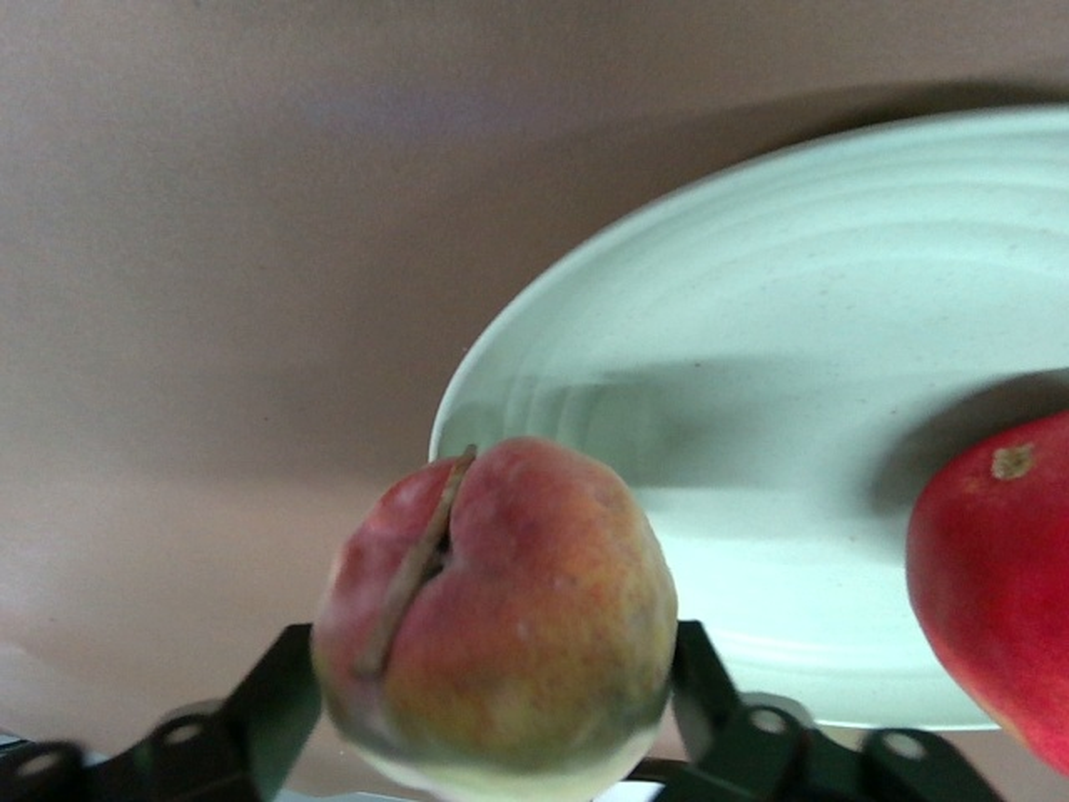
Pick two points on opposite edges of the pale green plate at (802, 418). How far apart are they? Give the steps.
True size ~ 14.1 cm
Opposite edges: (436, 417), (1033, 417)
Size in the image = 1033 - 436 = 597 px
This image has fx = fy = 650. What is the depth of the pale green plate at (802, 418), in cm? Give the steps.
Depth = focal length * true size / size in the image = 650 * 14.1 / 597 = 15.4 cm
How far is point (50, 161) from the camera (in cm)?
15.7
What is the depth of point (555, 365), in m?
0.160
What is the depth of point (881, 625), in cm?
21.9
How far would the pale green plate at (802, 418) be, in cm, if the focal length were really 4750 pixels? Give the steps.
Depth = focal length * true size / size in the image = 4750 * 14.1 / 597 = 112.2 cm
